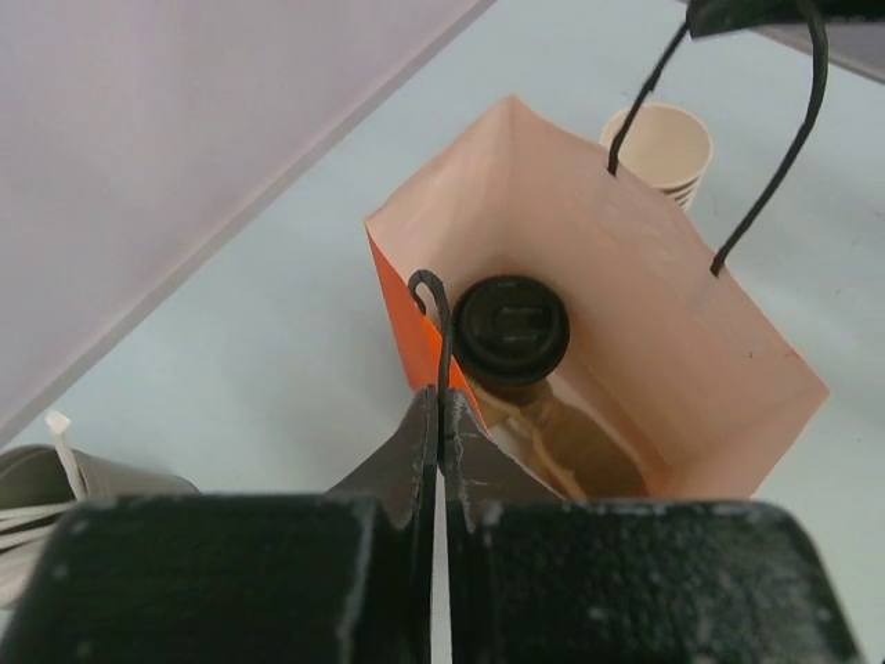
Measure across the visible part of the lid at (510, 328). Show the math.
True span: about 8.1 cm
Endpoints: (509, 275), (513, 384)
Apparent span = sqrt((513 - 509)^2 + (384 - 275)^2) = 109 px
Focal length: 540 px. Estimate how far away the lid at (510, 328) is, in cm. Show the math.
Distance from the camera = focal length * true span / apparent span = 540 * 8.1 / 109 = 40.1 cm
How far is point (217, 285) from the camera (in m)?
0.59
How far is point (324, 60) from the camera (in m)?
0.60
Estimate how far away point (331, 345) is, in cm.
55.0
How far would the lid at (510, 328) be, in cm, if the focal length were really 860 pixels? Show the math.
Distance from the camera = focal length * true span / apparent span = 860 * 8.1 / 109 = 63.9 cm
